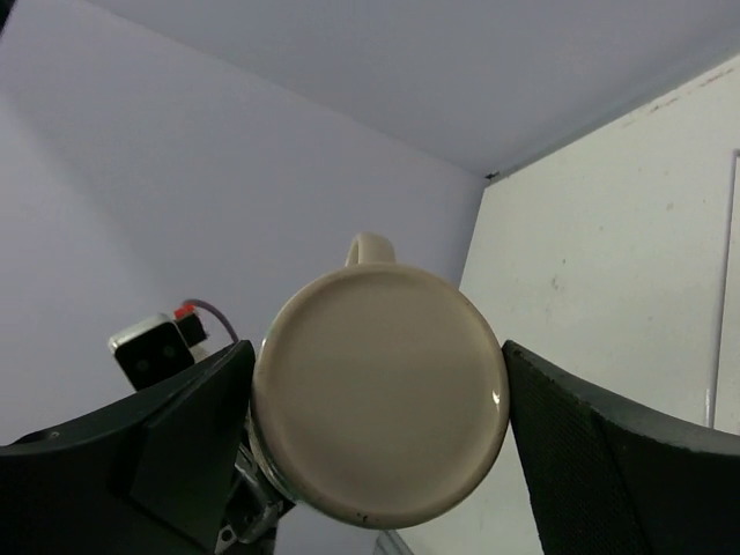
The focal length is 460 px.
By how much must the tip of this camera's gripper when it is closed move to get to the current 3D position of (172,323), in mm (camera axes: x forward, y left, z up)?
(147, 134, -7)

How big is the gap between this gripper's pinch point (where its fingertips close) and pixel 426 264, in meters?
0.806

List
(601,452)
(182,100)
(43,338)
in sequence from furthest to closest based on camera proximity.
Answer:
(182,100), (43,338), (601,452)

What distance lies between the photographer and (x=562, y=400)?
97 mm

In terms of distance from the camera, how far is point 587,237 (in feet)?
1.961

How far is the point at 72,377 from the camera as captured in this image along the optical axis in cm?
74.8

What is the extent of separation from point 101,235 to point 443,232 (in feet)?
2.104

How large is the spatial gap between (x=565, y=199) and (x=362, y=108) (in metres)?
0.421

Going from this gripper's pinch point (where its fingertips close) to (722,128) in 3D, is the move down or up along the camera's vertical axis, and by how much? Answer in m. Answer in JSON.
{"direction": "up", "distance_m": 0.177}

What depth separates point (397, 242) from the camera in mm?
932

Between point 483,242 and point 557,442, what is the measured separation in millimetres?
807

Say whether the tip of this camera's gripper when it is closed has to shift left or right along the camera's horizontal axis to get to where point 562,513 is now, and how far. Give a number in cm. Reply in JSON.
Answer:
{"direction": "right", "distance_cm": 4.1}

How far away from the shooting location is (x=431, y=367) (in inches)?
4.86

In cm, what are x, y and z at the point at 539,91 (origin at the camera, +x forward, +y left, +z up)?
(68.1, -24.1, 29.1)

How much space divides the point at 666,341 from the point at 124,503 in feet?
1.603

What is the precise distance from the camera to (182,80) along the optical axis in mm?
825

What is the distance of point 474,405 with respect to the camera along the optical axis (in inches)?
4.79

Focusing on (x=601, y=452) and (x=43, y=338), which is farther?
(x=43, y=338)

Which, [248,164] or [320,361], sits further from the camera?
[248,164]

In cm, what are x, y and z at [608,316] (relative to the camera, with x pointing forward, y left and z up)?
(52.0, -26.4, -3.6)

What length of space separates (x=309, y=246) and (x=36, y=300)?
18.18 inches

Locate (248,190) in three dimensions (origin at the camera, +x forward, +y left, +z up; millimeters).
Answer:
(851, 246, 177)

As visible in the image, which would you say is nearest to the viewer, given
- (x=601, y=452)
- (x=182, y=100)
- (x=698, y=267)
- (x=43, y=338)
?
(x=601, y=452)

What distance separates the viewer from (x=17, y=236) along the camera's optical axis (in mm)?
735

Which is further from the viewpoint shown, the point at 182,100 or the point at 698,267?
the point at 182,100

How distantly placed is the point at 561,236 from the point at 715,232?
0.769ft

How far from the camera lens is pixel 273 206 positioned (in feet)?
2.830
